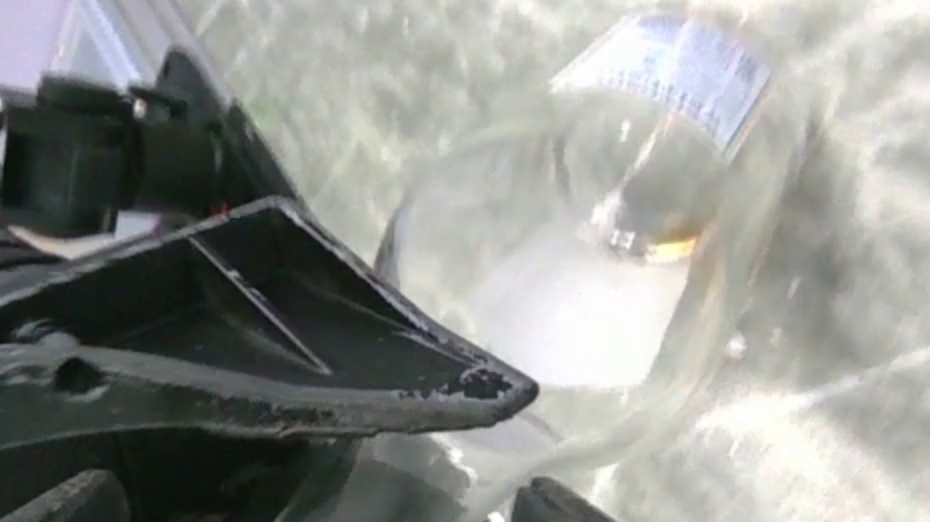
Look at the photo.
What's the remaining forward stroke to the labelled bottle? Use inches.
7.8
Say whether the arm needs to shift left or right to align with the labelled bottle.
right
